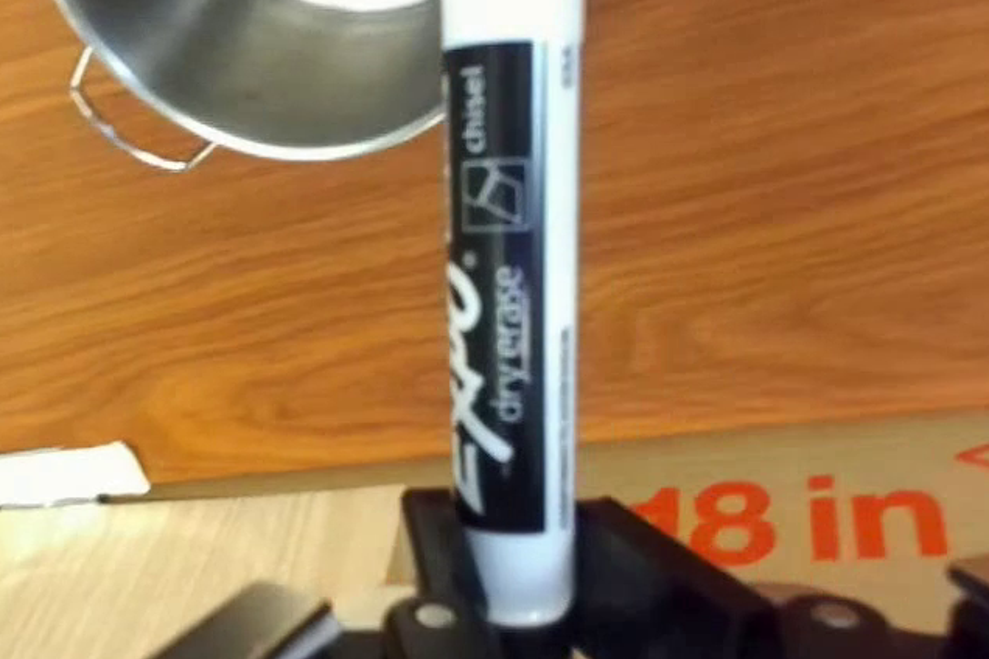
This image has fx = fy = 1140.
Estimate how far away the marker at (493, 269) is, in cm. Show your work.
Actual span ~ 1.6 cm
Opposite edges: (447, 269), (579, 269)
Span in the image = 579 - 447 = 132 px
Distance from the camera = focal length * actual span / span in the image = 1140 * 1.6 / 132 = 13.8 cm
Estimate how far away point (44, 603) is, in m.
0.418
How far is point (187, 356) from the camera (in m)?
0.396
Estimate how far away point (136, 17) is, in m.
0.245
